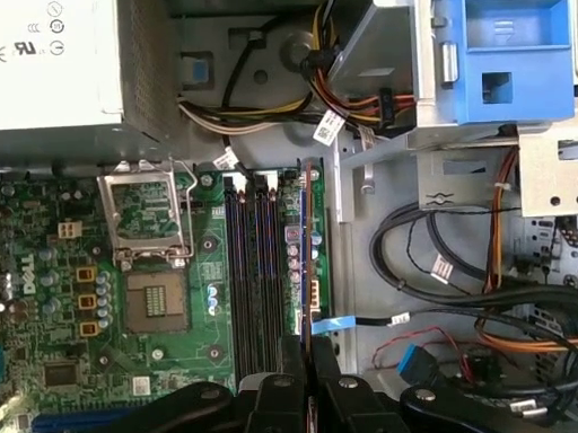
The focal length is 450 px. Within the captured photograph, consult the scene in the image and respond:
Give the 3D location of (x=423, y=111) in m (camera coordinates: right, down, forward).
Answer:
(0.049, -0.039, 0.164)

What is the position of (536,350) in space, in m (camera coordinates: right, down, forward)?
(0.144, 0.078, 0.263)

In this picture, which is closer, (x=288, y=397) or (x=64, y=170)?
(x=288, y=397)

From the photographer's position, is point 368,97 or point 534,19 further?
point 368,97

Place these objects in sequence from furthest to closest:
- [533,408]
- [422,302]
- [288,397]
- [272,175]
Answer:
[422,302] > [272,175] > [533,408] > [288,397]

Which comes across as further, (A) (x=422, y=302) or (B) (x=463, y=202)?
(A) (x=422, y=302)

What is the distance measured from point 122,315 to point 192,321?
48 millimetres

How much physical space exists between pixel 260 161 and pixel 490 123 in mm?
179

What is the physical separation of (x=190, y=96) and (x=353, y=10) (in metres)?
0.15

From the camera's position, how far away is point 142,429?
90 millimetres

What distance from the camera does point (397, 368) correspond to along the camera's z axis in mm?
296

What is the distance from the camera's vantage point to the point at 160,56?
0.771 feet

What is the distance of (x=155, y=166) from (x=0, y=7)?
0.13 meters

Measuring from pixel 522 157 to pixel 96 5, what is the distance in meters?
0.16

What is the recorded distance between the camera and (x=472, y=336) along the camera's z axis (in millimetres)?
324

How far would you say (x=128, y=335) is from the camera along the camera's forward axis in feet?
0.99

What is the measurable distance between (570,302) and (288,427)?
243 mm

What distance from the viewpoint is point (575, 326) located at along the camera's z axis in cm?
27.4

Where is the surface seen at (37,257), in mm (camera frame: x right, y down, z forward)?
(-170, 28, 294)

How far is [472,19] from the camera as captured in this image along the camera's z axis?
0.526 ft

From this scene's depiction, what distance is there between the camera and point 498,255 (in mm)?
267

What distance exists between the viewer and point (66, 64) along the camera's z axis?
0.506 ft

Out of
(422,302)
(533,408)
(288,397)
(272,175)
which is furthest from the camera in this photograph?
(422,302)
